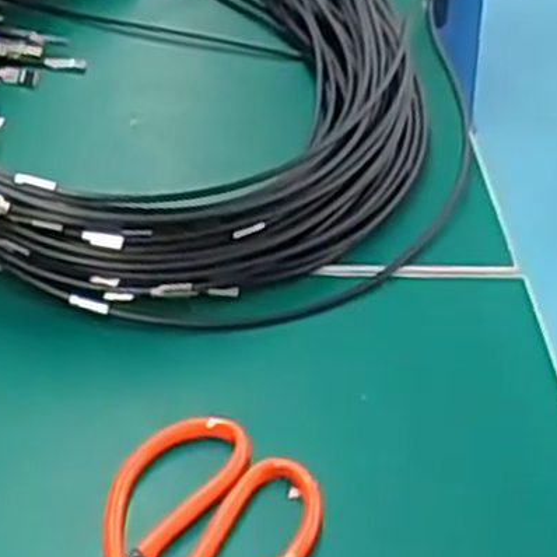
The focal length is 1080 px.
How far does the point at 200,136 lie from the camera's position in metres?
0.60

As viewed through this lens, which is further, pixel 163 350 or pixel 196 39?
pixel 196 39

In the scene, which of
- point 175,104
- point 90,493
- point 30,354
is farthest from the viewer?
point 175,104

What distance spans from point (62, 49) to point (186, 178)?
130mm

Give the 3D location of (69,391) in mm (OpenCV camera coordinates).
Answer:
(-87, 47, 445)

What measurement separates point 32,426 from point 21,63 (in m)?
0.27

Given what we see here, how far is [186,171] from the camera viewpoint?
23.14 inches

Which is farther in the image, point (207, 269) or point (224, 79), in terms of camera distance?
point (224, 79)

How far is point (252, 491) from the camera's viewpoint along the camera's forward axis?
15.91 inches

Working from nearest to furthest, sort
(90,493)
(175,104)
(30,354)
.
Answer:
(90,493) < (30,354) < (175,104)

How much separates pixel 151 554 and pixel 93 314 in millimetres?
121

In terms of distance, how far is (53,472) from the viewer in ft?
1.37

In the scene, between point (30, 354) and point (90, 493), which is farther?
point (30, 354)

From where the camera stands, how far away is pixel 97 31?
67.0 centimetres

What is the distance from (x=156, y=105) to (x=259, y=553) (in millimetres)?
307

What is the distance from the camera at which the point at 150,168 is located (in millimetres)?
585

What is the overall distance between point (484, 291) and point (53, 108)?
26.3 cm

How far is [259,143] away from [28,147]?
128 mm

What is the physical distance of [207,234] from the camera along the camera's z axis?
1.517ft

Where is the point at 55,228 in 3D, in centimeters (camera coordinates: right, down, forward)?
(-9.4, -2.1, 44.5)

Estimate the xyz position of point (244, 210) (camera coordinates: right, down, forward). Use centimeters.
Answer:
(-1.5, -3.0, 46.8)

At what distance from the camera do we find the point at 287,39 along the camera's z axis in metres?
0.66

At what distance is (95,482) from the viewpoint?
41.5cm
